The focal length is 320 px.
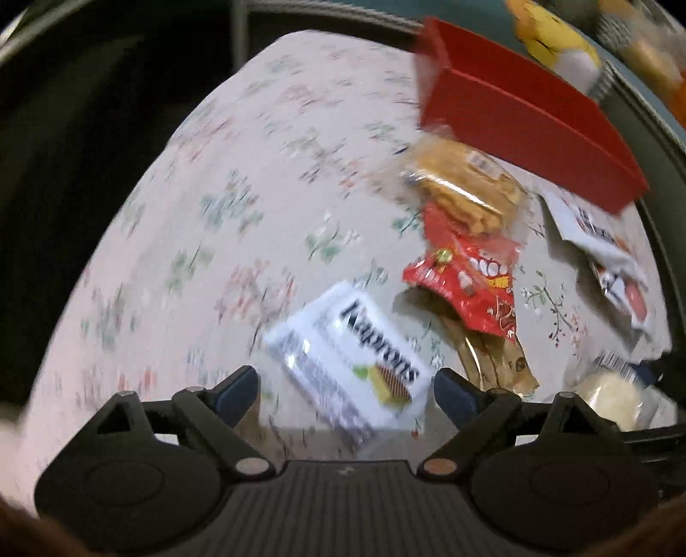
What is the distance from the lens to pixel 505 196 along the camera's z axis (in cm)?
19.9

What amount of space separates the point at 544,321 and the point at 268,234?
0.675 feet

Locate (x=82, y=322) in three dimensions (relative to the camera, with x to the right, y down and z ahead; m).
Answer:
(-0.162, 0.015, 0.147)

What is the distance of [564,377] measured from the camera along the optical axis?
0.632 feet

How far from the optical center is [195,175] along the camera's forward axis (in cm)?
19.9

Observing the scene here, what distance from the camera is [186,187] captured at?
0.194 metres

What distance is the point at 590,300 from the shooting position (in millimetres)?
225

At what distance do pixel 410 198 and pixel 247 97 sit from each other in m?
0.176

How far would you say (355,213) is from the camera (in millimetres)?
209

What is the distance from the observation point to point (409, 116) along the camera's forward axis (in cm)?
26.3

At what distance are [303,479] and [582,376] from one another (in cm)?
24.0

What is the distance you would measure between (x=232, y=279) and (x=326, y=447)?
108 mm

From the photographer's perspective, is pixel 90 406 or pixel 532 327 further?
pixel 532 327

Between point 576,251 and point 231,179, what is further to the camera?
point 576,251

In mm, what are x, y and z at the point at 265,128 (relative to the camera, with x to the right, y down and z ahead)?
(-65, -137, 226)

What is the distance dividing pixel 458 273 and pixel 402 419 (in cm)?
8.5

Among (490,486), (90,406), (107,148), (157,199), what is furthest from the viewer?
(107,148)

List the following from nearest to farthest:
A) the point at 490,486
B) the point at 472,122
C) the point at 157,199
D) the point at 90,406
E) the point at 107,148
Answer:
the point at 490,486 < the point at 90,406 < the point at 157,199 < the point at 472,122 < the point at 107,148

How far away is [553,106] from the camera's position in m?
0.334

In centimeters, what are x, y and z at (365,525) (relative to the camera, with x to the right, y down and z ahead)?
(0.3, 3.9, 4.4)

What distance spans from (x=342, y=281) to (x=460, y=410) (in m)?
0.103

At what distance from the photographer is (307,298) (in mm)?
182

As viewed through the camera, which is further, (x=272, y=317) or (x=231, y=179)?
(x=231, y=179)
